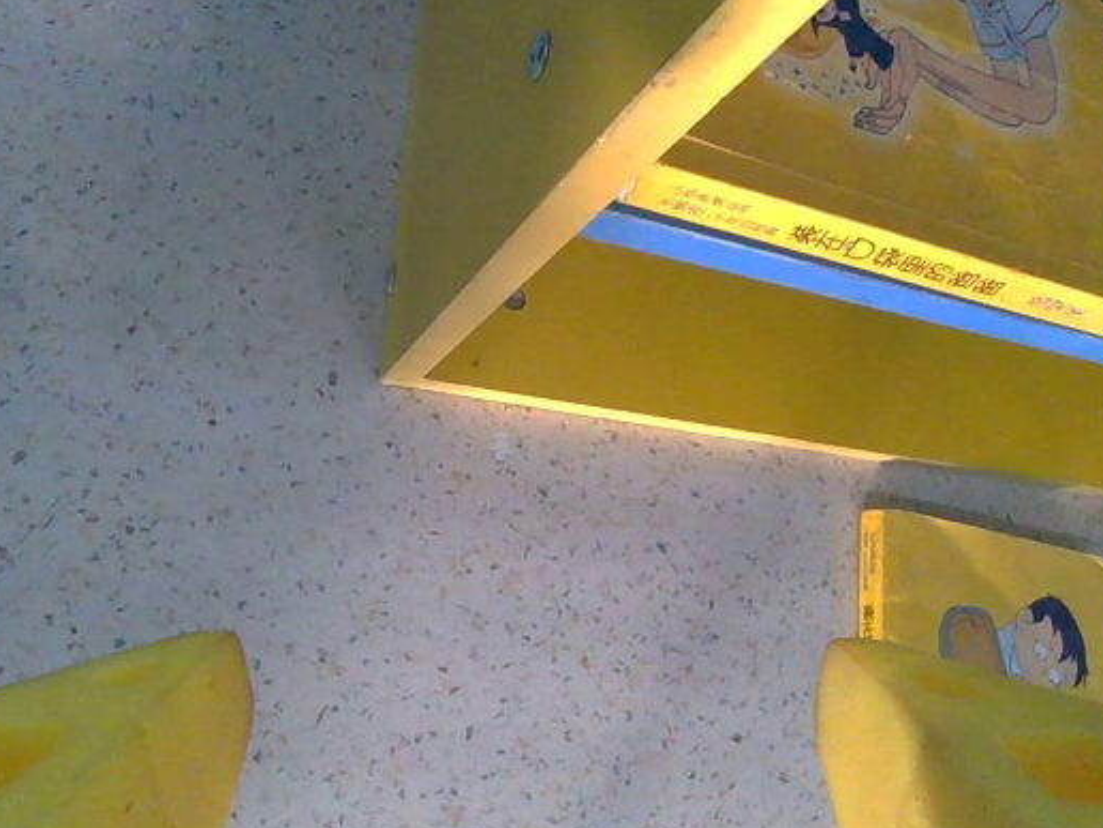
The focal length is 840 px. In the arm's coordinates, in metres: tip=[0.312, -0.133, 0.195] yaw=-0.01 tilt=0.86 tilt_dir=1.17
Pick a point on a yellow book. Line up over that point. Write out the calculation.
Yellow book: at (1024, 610)
Where the gripper would land: (287, 650)
Gap right in the image ≈ 0.303 m
Gap up in the image ≈ 0.017 m
Image right, in the arm's axes = (cos(yaw), sin(yaw)) = (cos(-0.01), sin(-0.01)) = (1.000, -0.010)
Image up, in the arm's axes = (-sin(yaw), cos(yaw)) = (0.010, 1.000)
Move = gap right × image right + gap up × image up = 0.303 × (1.000, -0.010) + 0.017 × (0.010, 1.000) = (0.303, 0.014) m
Target = tip + move = (0.312, -0.133) + (0.303, 0.014) = (0.615, -0.119) m
Distance to move = √(0.303² + 0.014²) = 0.303 m
Lined up already (within 0.02 m)? 0.303 ≥ 0.02, so no
